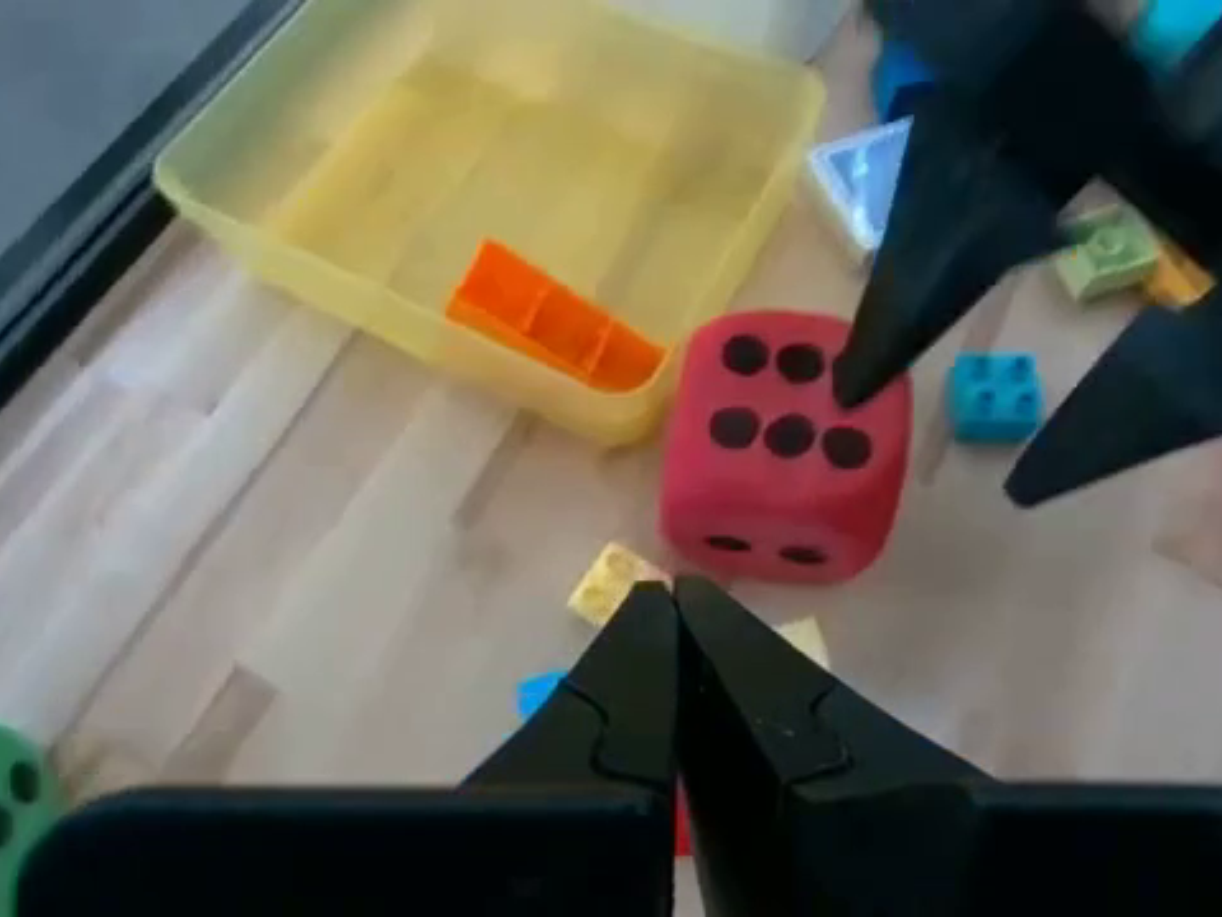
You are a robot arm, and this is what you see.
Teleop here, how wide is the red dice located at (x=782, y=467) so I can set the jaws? Close to 78 mm.
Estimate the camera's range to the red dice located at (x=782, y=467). 274 mm.
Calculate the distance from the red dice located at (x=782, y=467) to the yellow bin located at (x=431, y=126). They're about 300 mm apart.
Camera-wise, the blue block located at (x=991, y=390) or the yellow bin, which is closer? The blue block.
